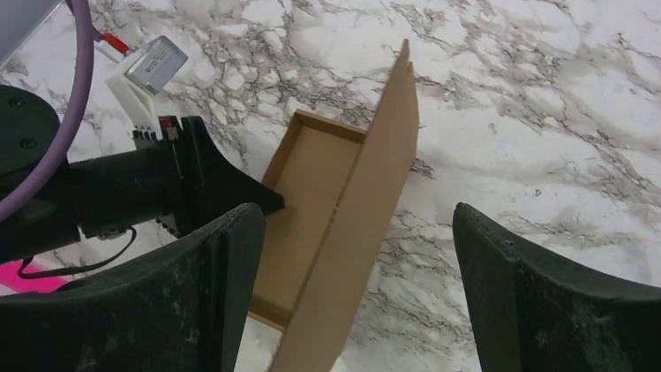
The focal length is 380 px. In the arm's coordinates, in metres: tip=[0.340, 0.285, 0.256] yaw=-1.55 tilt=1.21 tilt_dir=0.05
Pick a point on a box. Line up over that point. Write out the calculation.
Box: pixel (338, 170)
Where the gripper would land: (390, 260)
Error right in the image: about -0.052 m
Error up in the image: about 0.092 m
Image right, in the arm's axes = (cos(yaw), sin(yaw)) = (cos(-1.55), sin(-1.55)) = (0.021, -1.000)
Image up, in the arm's axes = (-sin(yaw), cos(yaw)) = (1.000, 0.021)
Move = error right * image right + error up * image up = -0.052 * (0.021, -1.000) + 0.092 * (1.000, 0.021) = (0.091, 0.054) m
New position = tip + move = (0.340, 0.285) + (0.091, 0.054) = (0.431, 0.339) m
Length of the move = sqrt(0.091^2 + 0.054^2) = 0.106 m
Lined up before the move (within 0.02 m)? 0.106 >= 0.02, so no
